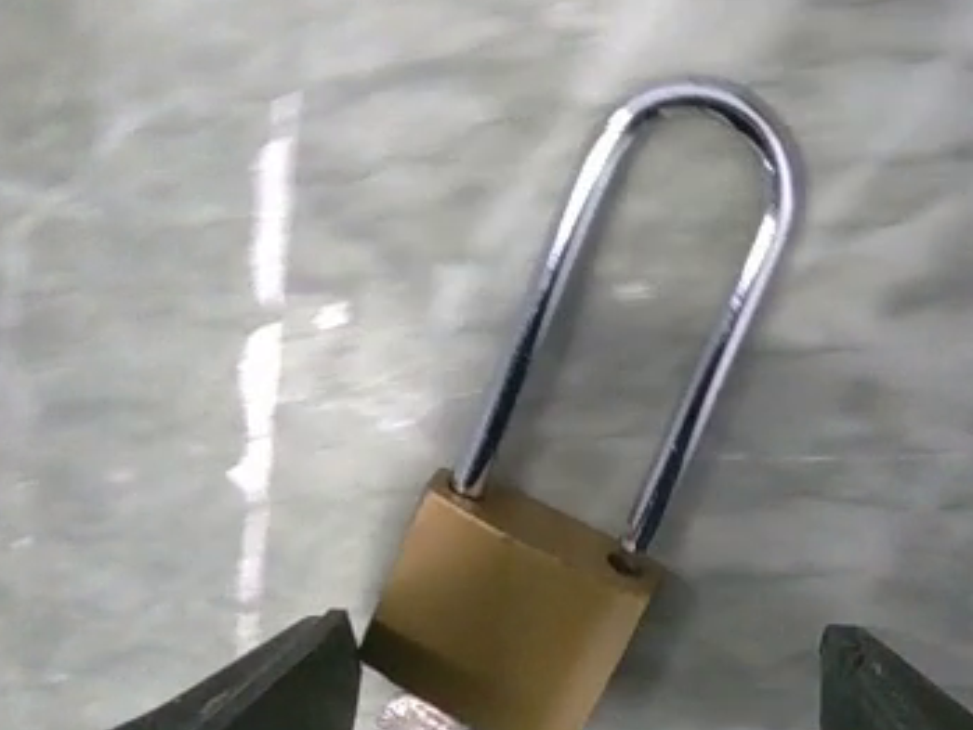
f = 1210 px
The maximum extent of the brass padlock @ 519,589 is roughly 8cm.
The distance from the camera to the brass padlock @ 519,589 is 14cm.
